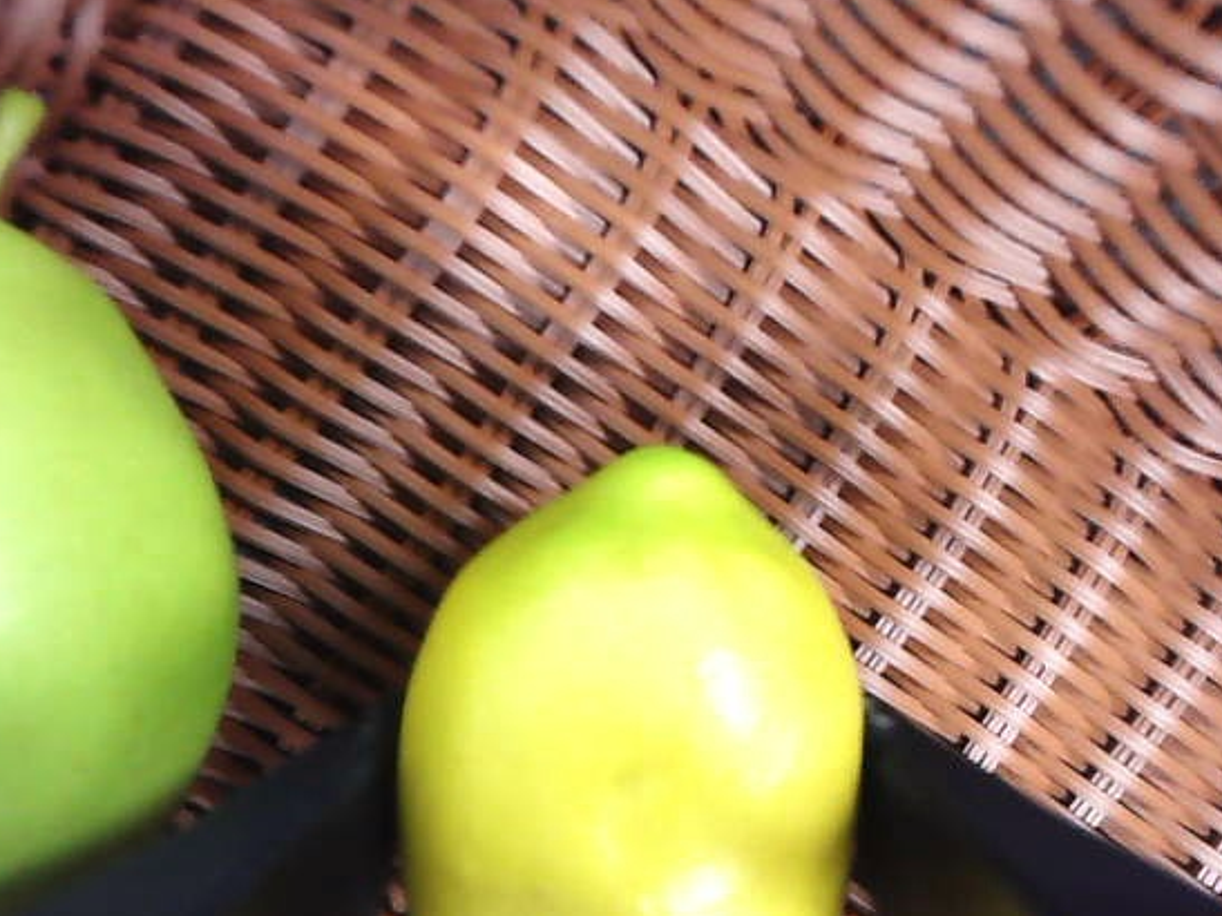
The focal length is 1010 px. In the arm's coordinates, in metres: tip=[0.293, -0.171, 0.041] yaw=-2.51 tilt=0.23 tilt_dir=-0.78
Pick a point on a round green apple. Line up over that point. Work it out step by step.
Round green apple: pixel (41, 539)
Spot straight below the gripper: (624, 725)
Error right in the image: about -0.053 m
Error up in the image: about 0.030 m
Image right, in the arm's axes = (cos(yaw), sin(yaw)) = (cos(-2.51), sin(-2.51)) = (-0.807, -0.590)
Image up, in the arm's axes = (-sin(yaw), cos(yaw)) = (0.590, -0.807)
Move = error right * image right + error up * image up = -0.053 * (-0.807, -0.590) + 0.030 * (0.590, -0.807) = (0.060, 0.007) m
Target = tip + move = (0.293, -0.171) + (0.060, 0.007) = (0.353, -0.164) m
Length of the move = sqrt(0.060^2 + 0.007^2) = 0.060 m
Lined up before moving (within 0.02 m)? 0.060 >= 0.02, so no
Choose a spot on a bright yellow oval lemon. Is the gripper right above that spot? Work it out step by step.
Bright yellow oval lemon: pixel (628, 756)
Spot straight below the gripper: (624, 725)
Error right in the image: about 0.002 m
Error up in the image: about 0.007 m, after correcting for the viewing angle (in raw pixels, the point is below the landing spot)
Image right, in the arm's axes = (cos(yaw), sin(yaw)) = (cos(-2.51), sin(-2.51)) = (-0.807, -0.590)
Image up, in the arm's axes = (-sin(yaw), cos(yaw)) = (0.590, -0.807)
Move = error right * image right + error up * image up = 0.002 * (-0.807, -0.590) + 0.007 * (0.590, -0.807) = (0.003, -0.007) m
Target = tip + move = (0.293, -0.171) + (0.003, -0.007) = (0.296, -0.178) m
Length of the move = sqrt(0.003^2 + (-0.007)^2) = 0.008 m
Lined up (within 0.02 m)? 0.008 < 0.02, so yes
